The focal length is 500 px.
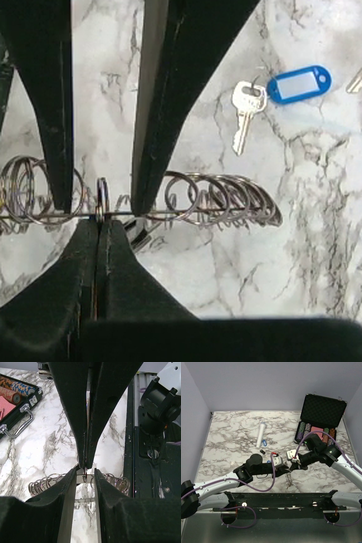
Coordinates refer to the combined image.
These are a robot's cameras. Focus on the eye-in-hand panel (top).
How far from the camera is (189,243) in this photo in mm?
355

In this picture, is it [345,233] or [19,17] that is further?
[345,233]

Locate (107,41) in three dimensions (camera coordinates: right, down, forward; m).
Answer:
(-0.053, -0.100, 0.347)

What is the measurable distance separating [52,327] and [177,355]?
4.4cm

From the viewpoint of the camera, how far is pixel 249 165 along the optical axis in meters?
0.364

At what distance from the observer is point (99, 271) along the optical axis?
10.3 centimetres

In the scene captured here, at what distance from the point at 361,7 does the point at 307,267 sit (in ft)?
0.653

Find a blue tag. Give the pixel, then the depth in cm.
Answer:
(279, 91), 36.6 cm

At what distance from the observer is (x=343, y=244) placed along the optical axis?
0.376 m

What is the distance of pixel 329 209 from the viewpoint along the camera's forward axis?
37.5 cm

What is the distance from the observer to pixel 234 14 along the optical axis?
0.319 feet

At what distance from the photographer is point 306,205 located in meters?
0.371

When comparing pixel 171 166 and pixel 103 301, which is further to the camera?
pixel 171 166

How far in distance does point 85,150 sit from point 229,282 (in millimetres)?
139

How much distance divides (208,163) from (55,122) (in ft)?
0.818

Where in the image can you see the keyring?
(220,200)

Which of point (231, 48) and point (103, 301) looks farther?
point (231, 48)

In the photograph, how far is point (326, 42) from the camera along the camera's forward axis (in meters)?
0.378

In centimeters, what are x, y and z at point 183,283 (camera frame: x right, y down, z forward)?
(0.0, 7.2, 35.3)
